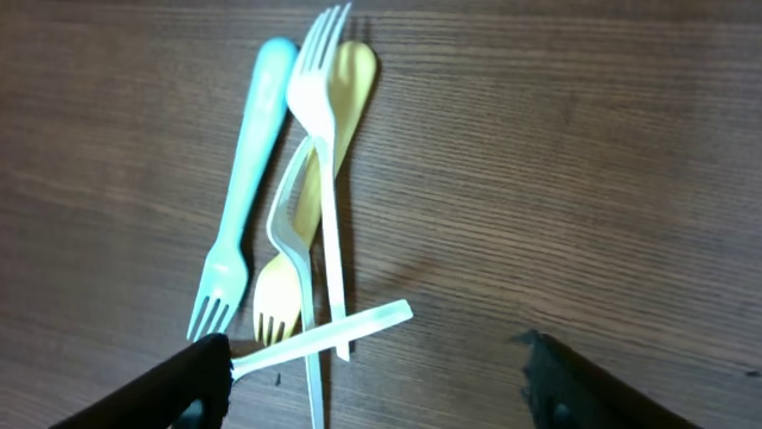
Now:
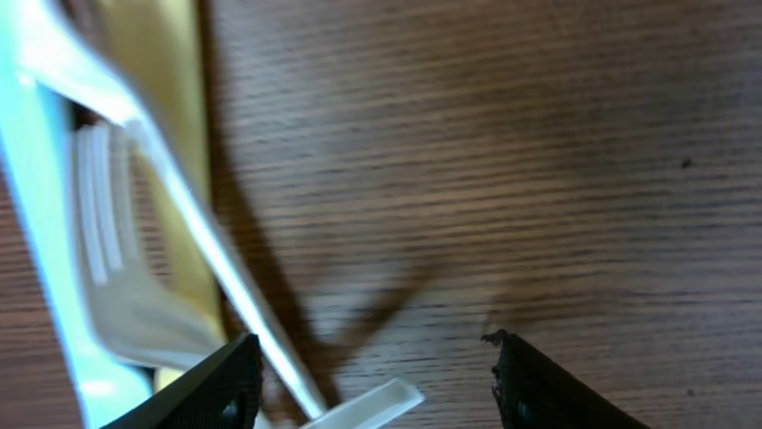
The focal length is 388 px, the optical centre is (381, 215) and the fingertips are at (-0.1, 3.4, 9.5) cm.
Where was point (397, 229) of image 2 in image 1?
[423, 233]
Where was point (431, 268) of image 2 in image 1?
[433, 260]
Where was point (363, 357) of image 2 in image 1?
[378, 301]
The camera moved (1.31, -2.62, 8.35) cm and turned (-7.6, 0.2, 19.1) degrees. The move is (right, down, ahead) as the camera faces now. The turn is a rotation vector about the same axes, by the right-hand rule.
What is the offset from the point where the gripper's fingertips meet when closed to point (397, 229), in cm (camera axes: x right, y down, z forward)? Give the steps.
In image 1: (423, 233)
Lens distortion: small
Without the rotation = (423, 233) rotated by (7.6, -0.2, -19.1) degrees = (417, 168)
Shift in y = 168 - 229 = -61 px
Pixels from centre = 168 - 215 = -47 px
Depth = (focal length * move down - pixels from centre * move ahead) / shift = (388 * (-2.62) - (-47) * 8.35) / (-61) = (-1016.56 - (-392.45)) / (-61) = -624.11 / (-61) = 10.2 cm
Right of the camera = (x - centre x) * depth / focal length = (397 - 381) * 10.2 / 388 = 0.4 cm
Down from the camera = (y - centre y) * depth / focal length = (229 - 215) * 10.2 / 388 = 0.4 cm
From the fingertips = (right, down, depth) - fingertips = (0.4, 0.4, 10.2) - (-0.1, 3.4, 9.5) = (0.5, -3.0, 0.7) cm
Is that point where the fingertips would close? no
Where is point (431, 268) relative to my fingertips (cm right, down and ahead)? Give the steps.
In image 1: (433, 260)
Lens distortion: small
Without the rotation = (433, 260) rotated by (7.6, -0.2, -19.1) degrees = (435, 190)
Shift in y = 190 - 268 = -78 px
Pixels from centre = 190 - 215 = -25 px
Depth = (focal length * move down - pixels from centre * move ahead) / shift = (388 * (-2.62) - (-25) * 8.35) / (-78) = (-1016.56 - (-208.75)) / (-78) = -807.81 / (-78) = 10.4 cm
Right of the camera = (x - centre x) * depth / focal length = (431 - 381) * 10.4 / 388 = 1.3 cm
Down from the camera = (y - centre y) * depth / focal length = (268 - 215) * 10.4 / 388 = 1.4 cm
From the fingertips = (right, down, depth) - fingertips = (1.3, 1.4, 10.4) - (-0.1, 3.4, 9.5) = (1.4, -2.0, 0.9) cm
Is that point where the fingertips would close? no
